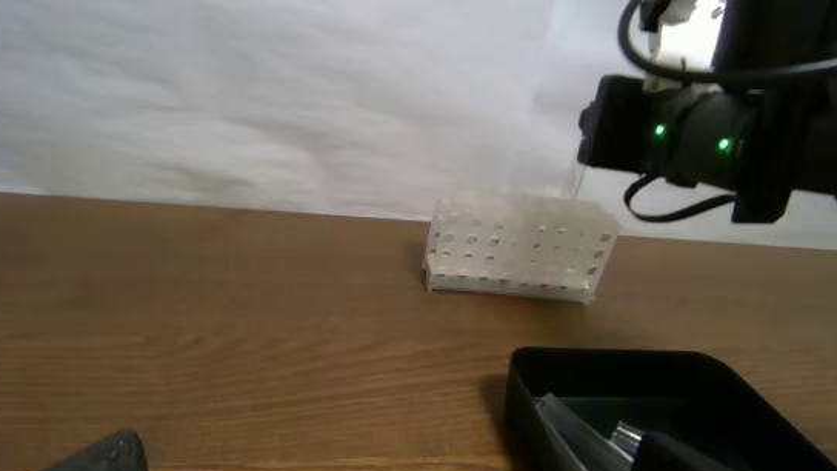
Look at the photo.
In the gripper's forward direction, the gap from the tips to the white perforated rack @ column 522, row 247 measures 15.3 inches.
Measured sideways from the fingers, the position of the white perforated rack @ column 522, row 247 is 4.3 inches right.
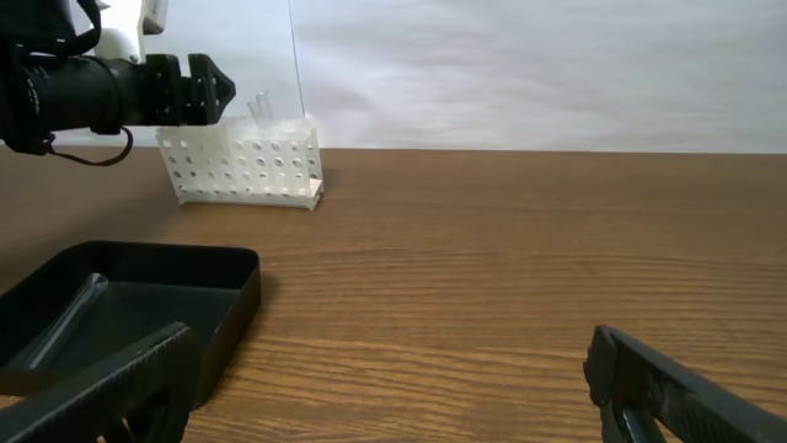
In the gripper's forward direction, the gap from the tips to the rack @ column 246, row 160 measures 14.3 inches.
Measured sideways from the fingers, the position of the rack is 6.8 inches left.
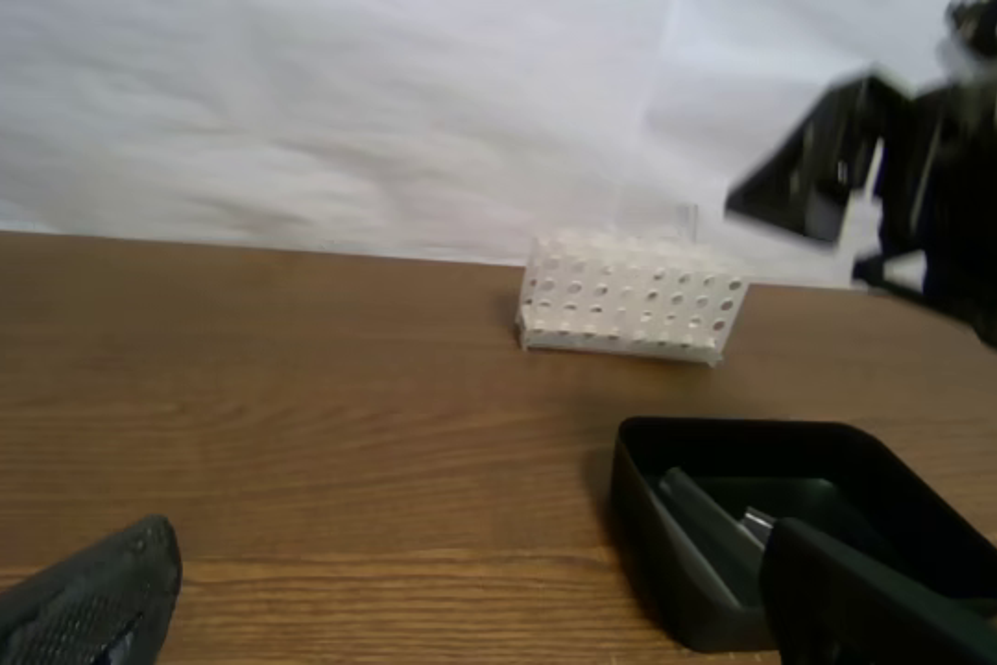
In the gripper's forward direction, the gap from the tips to the black plastic tray @ column 756, row 438 measures 9.9 inches.
Measured sideways from the fingers, the position of the black plastic tray @ column 756, row 438 is 6.7 inches right.
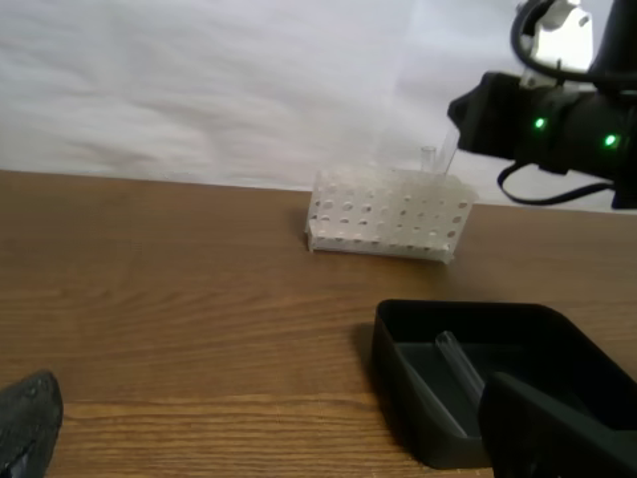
In the gripper's forward direction, the gap from the tips to the white perforated plastic rack @ column 389, row 215 measures 15.3 inches.
Measured sideways from the fingers, the position of the white perforated plastic rack @ column 389, row 215 is 4.5 inches right.
